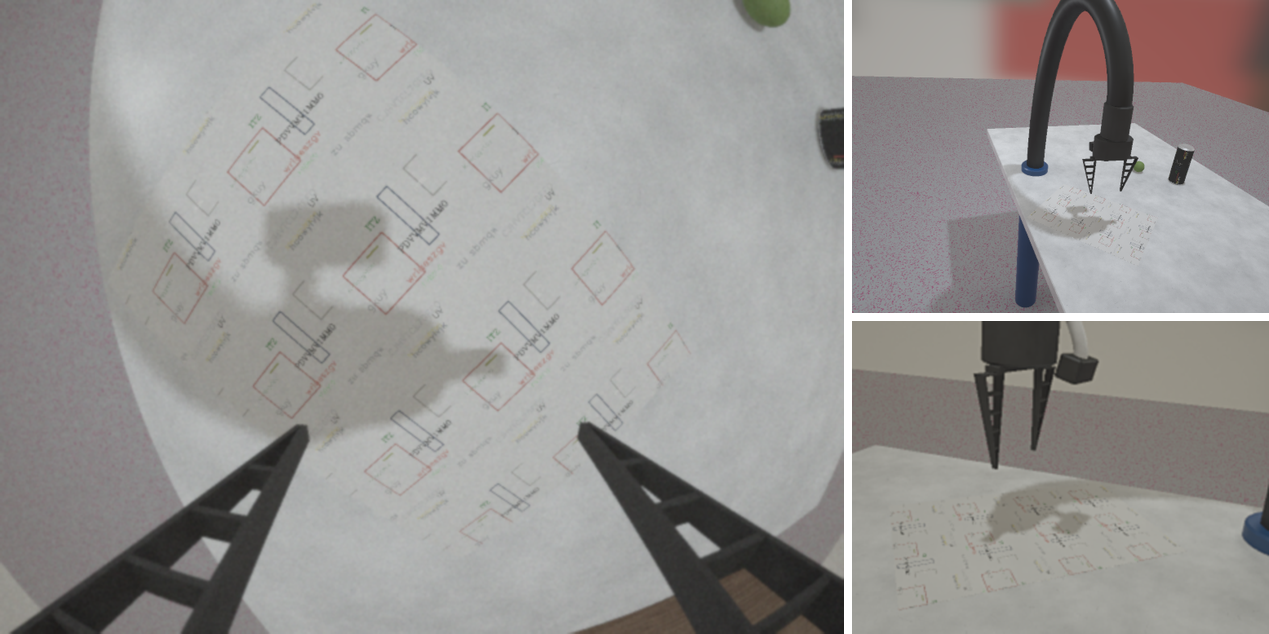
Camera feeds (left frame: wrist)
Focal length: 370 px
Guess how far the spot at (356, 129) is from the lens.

It's roughly 156 mm from the lens.

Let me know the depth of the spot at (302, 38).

Roughly 142 mm from the viewpoint.

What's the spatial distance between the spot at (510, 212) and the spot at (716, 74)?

I'd say 180 mm.

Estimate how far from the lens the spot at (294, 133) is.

The camera is 155 mm from the spot at (294, 133).

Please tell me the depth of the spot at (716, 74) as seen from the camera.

Around 147 mm.

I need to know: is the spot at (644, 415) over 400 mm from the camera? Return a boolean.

False

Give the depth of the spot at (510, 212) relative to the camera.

169 mm from the camera.

